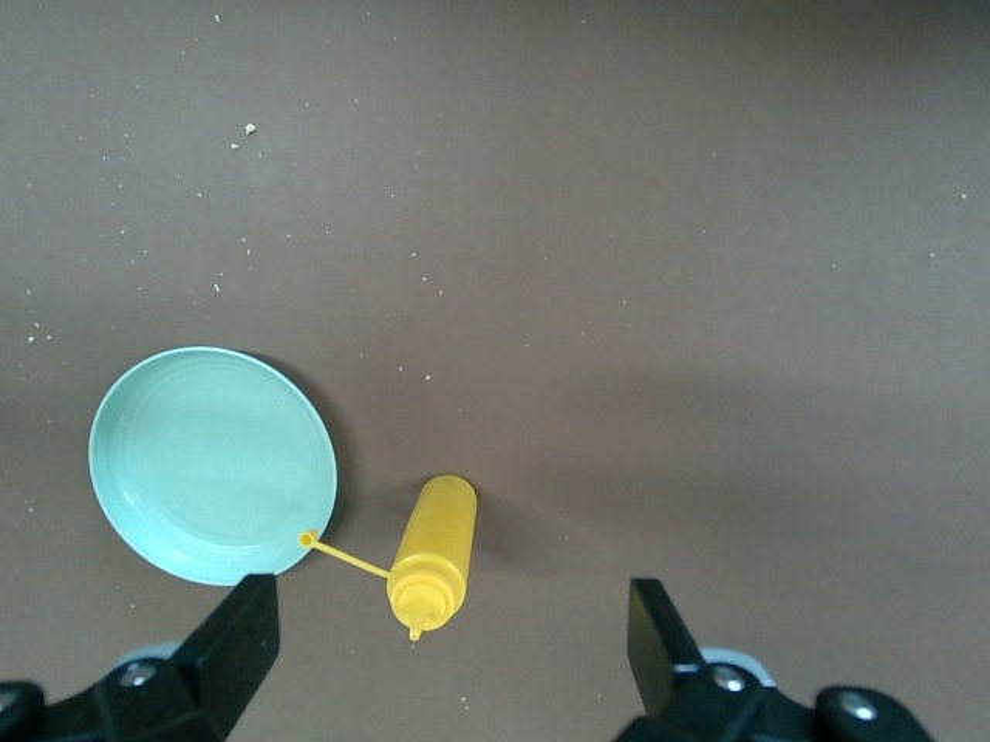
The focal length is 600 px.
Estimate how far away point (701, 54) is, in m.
0.425
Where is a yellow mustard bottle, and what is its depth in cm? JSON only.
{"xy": [427, 580], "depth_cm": 35.0}
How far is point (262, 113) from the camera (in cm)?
44.1
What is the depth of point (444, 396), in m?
0.479
